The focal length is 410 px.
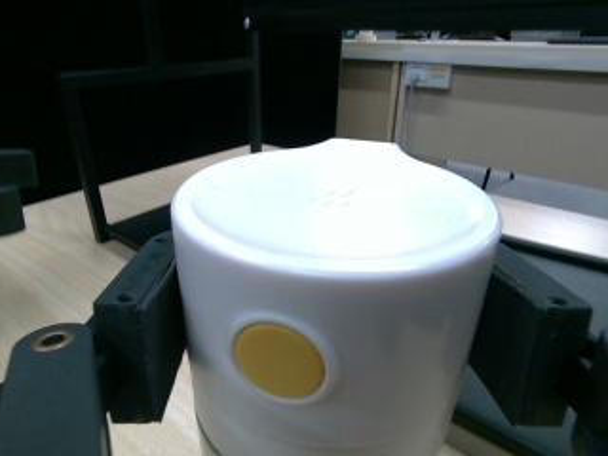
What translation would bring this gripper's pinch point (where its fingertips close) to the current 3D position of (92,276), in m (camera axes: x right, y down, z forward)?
(-0.161, 0.030, 0.188)

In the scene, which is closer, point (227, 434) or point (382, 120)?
point (227, 434)

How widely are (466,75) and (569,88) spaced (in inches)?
11.48

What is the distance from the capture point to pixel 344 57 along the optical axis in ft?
5.33

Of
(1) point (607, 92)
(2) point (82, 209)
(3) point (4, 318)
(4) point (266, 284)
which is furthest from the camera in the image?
(1) point (607, 92)

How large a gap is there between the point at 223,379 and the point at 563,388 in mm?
58

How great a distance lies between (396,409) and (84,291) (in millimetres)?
275

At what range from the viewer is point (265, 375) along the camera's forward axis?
0.206 feet

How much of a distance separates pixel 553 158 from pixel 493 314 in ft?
4.62

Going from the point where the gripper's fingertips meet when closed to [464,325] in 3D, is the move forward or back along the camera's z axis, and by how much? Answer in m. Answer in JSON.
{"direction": "back", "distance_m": 0.044}

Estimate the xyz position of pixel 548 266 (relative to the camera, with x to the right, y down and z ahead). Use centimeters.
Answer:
(17.3, 2.8, 30.2)

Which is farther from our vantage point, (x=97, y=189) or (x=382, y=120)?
(x=382, y=120)

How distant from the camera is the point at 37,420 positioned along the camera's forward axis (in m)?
0.05

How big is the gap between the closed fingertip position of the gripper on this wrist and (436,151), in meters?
1.51

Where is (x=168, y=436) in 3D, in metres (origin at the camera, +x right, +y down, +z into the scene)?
(-0.062, 0.095, 0.184)

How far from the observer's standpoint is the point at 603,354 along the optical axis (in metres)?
0.07

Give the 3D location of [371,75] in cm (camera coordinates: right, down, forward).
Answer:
(25.1, -57.6, 157.0)

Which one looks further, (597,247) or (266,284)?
(597,247)

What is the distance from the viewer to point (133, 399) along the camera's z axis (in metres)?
0.07

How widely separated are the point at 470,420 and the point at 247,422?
0.487 feet

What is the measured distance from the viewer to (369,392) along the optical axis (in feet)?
0.21

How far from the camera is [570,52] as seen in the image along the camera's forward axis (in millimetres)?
1166

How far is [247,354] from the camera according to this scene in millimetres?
62

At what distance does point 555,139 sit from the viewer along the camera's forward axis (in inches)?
49.55

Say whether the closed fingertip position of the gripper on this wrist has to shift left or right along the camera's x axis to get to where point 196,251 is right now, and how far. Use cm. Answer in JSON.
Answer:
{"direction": "left", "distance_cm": 1.9}

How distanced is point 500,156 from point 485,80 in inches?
9.71

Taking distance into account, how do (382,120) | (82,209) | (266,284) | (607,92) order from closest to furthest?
(266,284)
(82,209)
(607,92)
(382,120)
